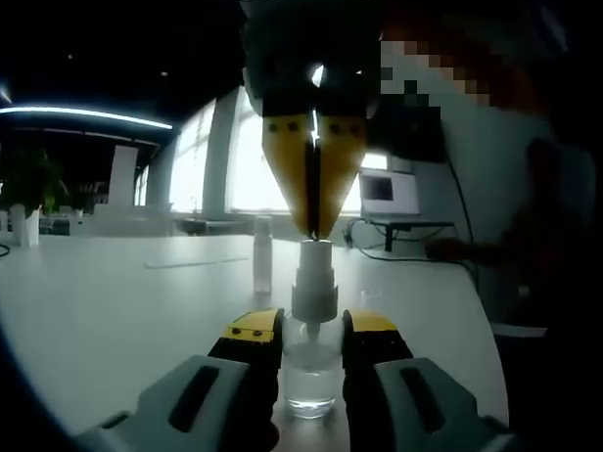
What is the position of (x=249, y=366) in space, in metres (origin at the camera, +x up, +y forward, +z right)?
(-0.049, 0.059, -0.018)

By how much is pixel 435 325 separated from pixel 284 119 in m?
0.257

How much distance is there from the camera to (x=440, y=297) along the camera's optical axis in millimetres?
268

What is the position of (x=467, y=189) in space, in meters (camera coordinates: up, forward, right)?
(0.178, 0.785, 0.831)

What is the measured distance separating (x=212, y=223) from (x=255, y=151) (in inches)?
34.34

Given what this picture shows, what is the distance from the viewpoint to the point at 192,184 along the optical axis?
297.7 cm

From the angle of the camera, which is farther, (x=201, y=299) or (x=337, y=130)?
(x=201, y=299)

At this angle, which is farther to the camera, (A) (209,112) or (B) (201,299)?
(A) (209,112)

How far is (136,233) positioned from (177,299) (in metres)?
0.909

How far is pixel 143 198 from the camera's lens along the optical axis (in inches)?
168.64

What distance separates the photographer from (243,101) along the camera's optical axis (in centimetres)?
223.9

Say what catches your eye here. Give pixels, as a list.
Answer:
- clear pump bottle (310,371)

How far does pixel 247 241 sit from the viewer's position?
1.011 meters

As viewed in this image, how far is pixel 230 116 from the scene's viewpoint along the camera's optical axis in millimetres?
2371

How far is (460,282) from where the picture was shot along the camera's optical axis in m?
0.328

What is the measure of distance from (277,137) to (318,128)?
0.064 ft

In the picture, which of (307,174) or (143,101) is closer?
(307,174)

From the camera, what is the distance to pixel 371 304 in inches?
10.95
